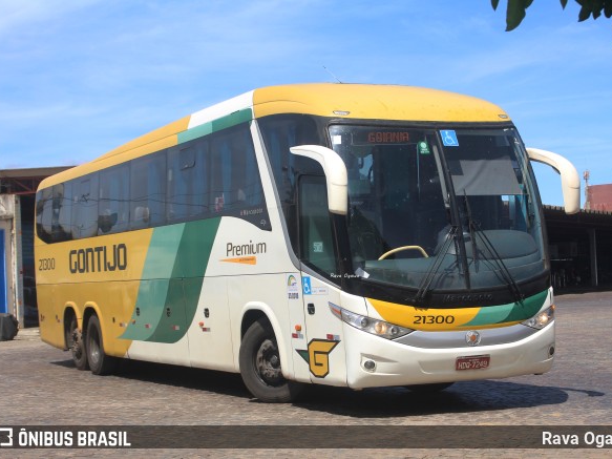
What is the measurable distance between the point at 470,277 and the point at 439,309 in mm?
501

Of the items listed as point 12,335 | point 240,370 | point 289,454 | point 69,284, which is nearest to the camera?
point 289,454

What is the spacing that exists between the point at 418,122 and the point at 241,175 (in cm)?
251

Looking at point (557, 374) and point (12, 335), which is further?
point (12, 335)

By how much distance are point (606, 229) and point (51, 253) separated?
4458cm

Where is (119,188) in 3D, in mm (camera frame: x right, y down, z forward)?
(-3106, -681, 16286)

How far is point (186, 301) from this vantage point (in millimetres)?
13698

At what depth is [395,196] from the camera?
33.4 feet

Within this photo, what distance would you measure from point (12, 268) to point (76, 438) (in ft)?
82.5

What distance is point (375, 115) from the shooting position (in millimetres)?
10577

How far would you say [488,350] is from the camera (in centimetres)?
1000

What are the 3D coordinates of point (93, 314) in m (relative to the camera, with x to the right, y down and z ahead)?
(-3.81, 1.53, 17.60)

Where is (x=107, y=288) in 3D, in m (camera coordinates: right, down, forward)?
(-3.38, 1.00, 16.69)

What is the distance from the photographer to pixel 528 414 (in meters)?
9.94

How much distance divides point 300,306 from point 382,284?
1229 mm

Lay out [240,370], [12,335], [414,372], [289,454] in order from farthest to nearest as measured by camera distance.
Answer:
1. [12,335]
2. [240,370]
3. [414,372]
4. [289,454]

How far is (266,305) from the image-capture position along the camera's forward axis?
11.5 meters

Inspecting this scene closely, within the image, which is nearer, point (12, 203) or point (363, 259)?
point (363, 259)

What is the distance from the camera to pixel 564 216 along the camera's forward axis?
1780 inches

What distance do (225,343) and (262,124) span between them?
2909 millimetres

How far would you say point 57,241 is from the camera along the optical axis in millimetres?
19445

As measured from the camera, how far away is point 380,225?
396 inches

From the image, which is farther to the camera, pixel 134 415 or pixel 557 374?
pixel 557 374
